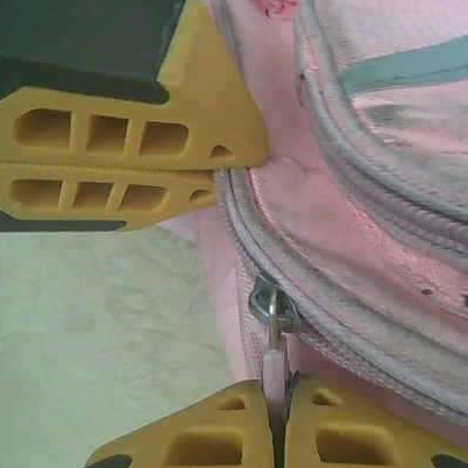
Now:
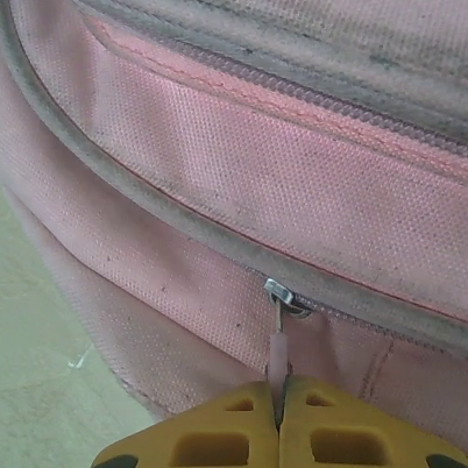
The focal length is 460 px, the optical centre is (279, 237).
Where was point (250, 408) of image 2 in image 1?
on the gripper
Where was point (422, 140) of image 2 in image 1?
out of view
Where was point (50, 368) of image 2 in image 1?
out of view
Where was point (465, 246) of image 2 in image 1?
out of view
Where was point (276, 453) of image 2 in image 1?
on the gripper
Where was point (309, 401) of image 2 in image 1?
on the gripper
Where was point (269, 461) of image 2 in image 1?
on the gripper
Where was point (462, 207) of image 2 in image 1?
out of view
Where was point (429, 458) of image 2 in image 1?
on the gripper
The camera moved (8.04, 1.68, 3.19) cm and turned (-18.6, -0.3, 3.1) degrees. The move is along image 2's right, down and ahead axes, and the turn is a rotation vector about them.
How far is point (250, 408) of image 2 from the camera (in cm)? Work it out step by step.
Same point in image 1: it moves with the camera, so can't triangulate
Depth by eye: about 8.0 cm
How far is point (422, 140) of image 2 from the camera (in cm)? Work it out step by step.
Same point in image 1: out of view, so can't triangulate
Depth by eye: about 7.8 cm
